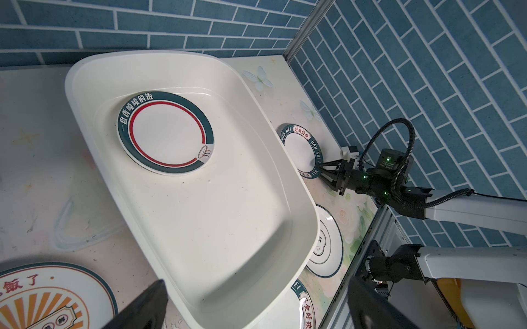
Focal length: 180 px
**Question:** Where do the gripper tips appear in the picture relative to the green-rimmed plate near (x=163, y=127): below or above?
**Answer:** below

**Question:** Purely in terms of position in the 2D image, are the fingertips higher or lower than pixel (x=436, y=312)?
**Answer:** higher

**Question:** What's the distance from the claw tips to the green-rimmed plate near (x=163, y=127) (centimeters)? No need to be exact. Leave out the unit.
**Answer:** 37

